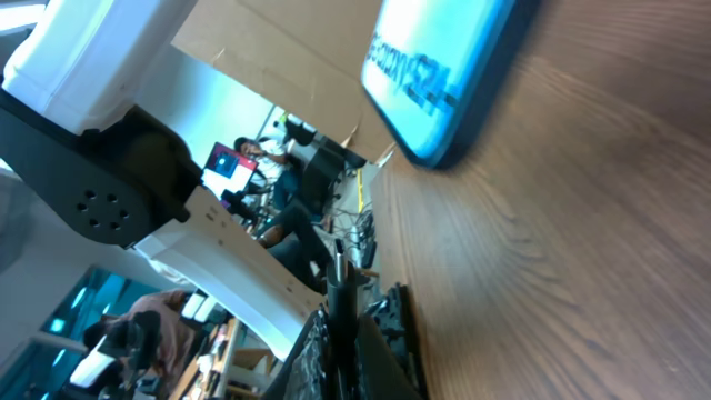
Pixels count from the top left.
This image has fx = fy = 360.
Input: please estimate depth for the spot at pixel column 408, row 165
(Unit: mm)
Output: 770 millimetres
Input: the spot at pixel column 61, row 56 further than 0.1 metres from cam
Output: Yep
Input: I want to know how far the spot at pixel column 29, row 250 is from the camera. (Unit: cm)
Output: 398.8 centimetres
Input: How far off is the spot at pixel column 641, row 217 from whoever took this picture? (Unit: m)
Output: 0.305 metres
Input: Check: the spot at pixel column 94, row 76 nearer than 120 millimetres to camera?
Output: Nope
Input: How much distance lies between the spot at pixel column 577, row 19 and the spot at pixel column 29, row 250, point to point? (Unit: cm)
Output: 531.5 centimetres
